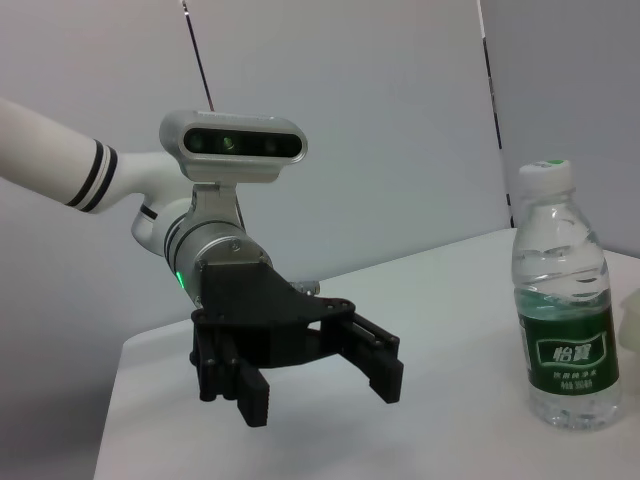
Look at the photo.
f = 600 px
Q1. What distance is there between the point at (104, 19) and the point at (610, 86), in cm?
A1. around 60.3 cm

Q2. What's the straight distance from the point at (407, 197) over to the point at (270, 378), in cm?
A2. around 40.4 cm

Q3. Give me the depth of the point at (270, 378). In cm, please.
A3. around 59.2 cm

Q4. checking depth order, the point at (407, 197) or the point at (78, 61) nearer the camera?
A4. the point at (78, 61)

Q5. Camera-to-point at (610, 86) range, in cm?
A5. around 67.1 cm

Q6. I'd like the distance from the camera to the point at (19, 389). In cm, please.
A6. around 81.5 cm

